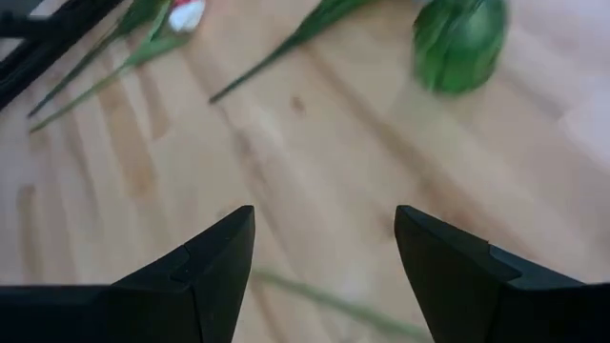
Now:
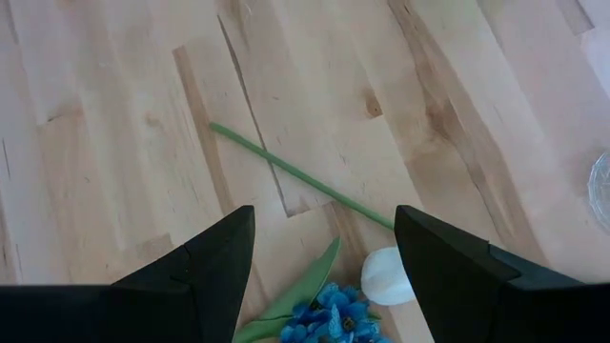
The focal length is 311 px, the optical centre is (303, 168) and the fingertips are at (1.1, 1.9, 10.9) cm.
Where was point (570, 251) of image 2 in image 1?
out of view
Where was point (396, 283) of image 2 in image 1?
out of view
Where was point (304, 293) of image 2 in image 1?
out of view
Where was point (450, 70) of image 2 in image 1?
[449, 179]
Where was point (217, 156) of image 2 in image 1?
[267, 302]
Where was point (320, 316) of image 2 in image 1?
out of view
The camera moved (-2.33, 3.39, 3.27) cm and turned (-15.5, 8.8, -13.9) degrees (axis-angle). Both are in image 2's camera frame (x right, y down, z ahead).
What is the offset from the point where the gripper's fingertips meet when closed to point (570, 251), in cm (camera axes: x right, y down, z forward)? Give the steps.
In image 1: out of view, so can't triangulate
Estimated depth ≈ 18.6 cm
Right of the camera ≈ 16.3 cm
Down from the camera ≈ 5.1 cm
From the fingertips = (right, down, depth) − fingertips = (16.3, 5.1, 18.6) − (1.1, 1.9, 10.9) = (15.2, 3.2, 7.7) cm
If I closed now, would that point be between the fingertips? no
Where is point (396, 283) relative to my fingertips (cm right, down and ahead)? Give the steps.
In image 1: out of view, so can't triangulate
Estimated depth ≈ 17.4 cm
Right of the camera = (x − centre x) × depth / focal length = (396 − 303) × 17.4 / 311 = 5.2 cm
Down from the camera = (y − centre y) × depth / focal length = (283 − 168) × 17.4 / 311 = 6.4 cm
From the fingertips = (right, down, depth) − fingertips = (5.2, 6.4, 17.4) − (1.1, 1.9, 10.9) = (4.1, 4.5, 6.5) cm
If I closed now, would that point be between the fingertips? no
